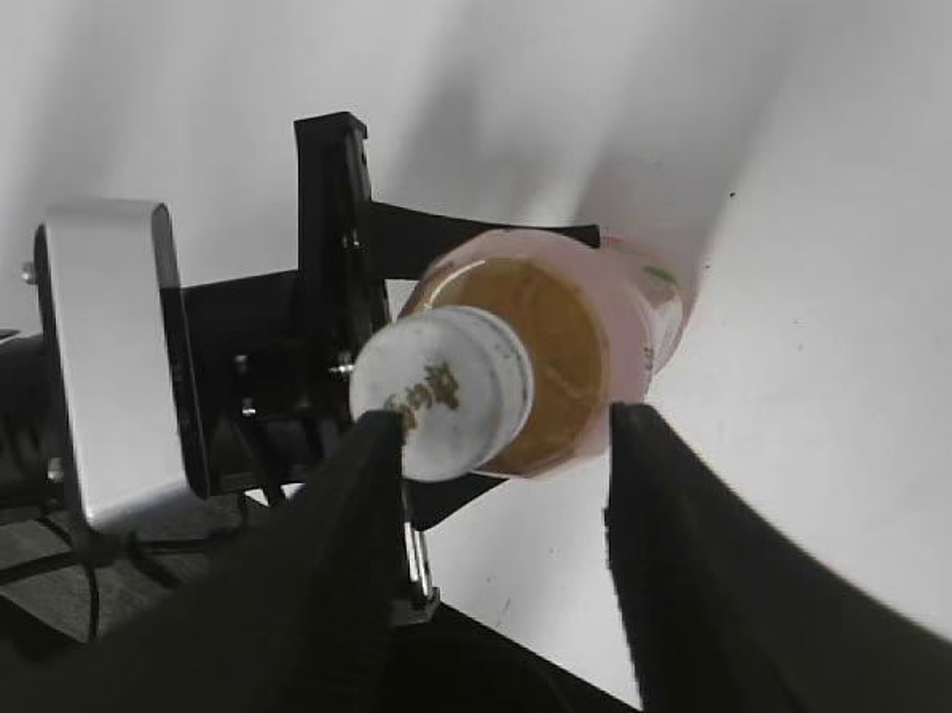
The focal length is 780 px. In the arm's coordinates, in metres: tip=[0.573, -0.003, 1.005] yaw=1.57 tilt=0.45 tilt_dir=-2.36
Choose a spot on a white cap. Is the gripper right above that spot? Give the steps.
White cap: pixel (452, 366)
Where the gripper would land: (575, 394)
Error right in the picture ≈ -0.012 m
Error up in the picture ≈ 0.013 m
Picture right, in the arm's axes = (cos(yaw), sin(yaw)) = (cos(1.57), sin(1.57)) = (0.001, 1.000)
Picture up, in the arm's axes = (-sin(yaw), cos(yaw)) = (-1.000, 0.001)
Move = error right × picture right + error up × picture up = -0.012 × (0.001, 1.000) + 0.013 × (-1.000, 0.001) = (-0.013, -0.012) m
New position = tip + move = (0.573, -0.003) + (-0.013, -0.012) = (0.560, -0.015) m
Distance to move = √((-0.013)² + (-0.012)²) = 0.018 m
Lined up (within 0.02 m)? 0.018 < 0.02, so yes
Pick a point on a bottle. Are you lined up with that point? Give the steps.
Bottle: pixel (571, 329)
Where the gripper would land: (575, 394)
Error right in the picture ≈ -0.002 m
Error up in the picture ≈ 0.013 m
Picture right, in the arm's axes = (cos(yaw), sin(yaw)) = (cos(1.57), sin(1.57)) = (0.001, 1.000)
Picture up, in the arm's axes = (-sin(yaw), cos(yaw)) = (-1.000, 0.001)
Move = error right × picture right + error up × picture up = -0.002 × (0.001, 1.000) + 0.013 × (-1.000, 0.001) = (-0.013, -0.002) m
New position = tip + move = (0.573, -0.003) + (-0.013, -0.002) = (0.560, -0.005) m
Distance to move = √((-0.013)² + (-0.002)²) = 0.013 m
Lined up (within 0.02 m)? 0.013 < 0.02, so yes
